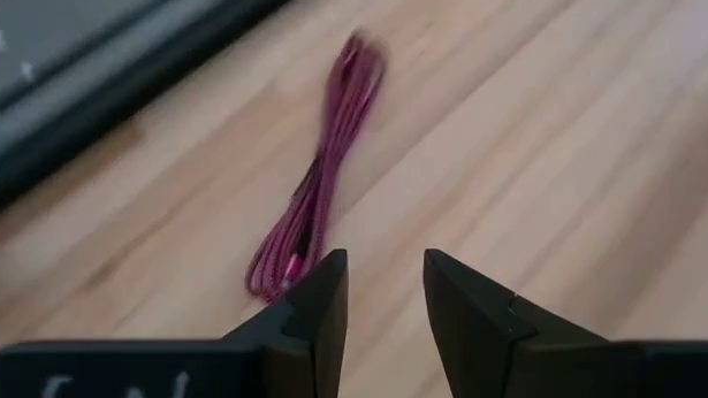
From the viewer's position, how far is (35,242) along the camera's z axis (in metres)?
0.203

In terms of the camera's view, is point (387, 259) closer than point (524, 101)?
Yes

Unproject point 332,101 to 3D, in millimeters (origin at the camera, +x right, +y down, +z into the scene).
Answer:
(-13, -57, 218)

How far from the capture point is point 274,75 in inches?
9.34

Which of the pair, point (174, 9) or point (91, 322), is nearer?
point (91, 322)

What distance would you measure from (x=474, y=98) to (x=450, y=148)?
3.9 centimetres

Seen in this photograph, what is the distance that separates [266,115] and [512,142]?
0.493 feet

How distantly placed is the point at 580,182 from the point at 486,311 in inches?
7.36

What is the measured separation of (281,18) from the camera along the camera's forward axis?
0.251 m

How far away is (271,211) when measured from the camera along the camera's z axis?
0.209 m

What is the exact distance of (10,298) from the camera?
0.194 meters

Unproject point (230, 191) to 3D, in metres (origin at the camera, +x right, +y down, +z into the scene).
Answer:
(-0.070, -0.004, 0.213)

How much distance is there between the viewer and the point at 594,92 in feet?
0.774

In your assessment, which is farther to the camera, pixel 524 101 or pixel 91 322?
pixel 524 101

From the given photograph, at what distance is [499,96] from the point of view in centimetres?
23.4

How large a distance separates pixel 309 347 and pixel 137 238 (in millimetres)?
185

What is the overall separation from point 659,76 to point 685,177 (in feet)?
0.232

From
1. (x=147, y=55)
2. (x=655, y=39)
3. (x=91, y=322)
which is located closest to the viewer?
(x=91, y=322)

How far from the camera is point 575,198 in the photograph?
0.213 m

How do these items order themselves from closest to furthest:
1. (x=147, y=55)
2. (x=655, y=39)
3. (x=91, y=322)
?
(x=91, y=322)
(x=147, y=55)
(x=655, y=39)

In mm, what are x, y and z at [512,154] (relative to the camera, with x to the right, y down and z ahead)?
(94, -26, 222)

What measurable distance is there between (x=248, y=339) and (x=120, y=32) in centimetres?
25.9

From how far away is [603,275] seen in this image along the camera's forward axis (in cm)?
19.9
